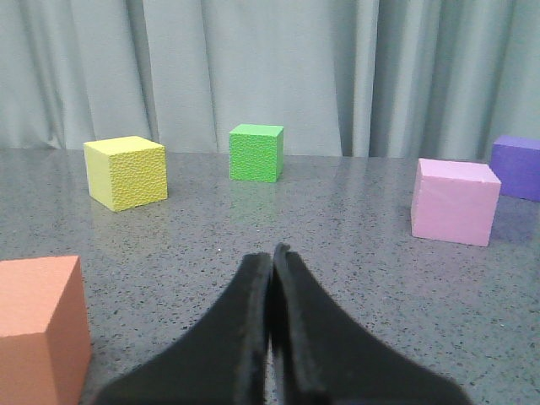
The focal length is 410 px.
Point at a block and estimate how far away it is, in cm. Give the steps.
Position in the image: (126, 170)
Edges: (88, 178), (165, 168)
Apparent size = sqrt((165 - 88)^2 + (178 - 168)^2) = 78 px
True size: about 8.2 cm
Distance = focal length * true size / apparent size = 410 * 8.2 / 78 = 43.1 cm
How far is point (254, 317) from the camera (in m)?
0.08
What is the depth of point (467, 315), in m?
0.27
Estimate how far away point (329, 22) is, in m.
0.59
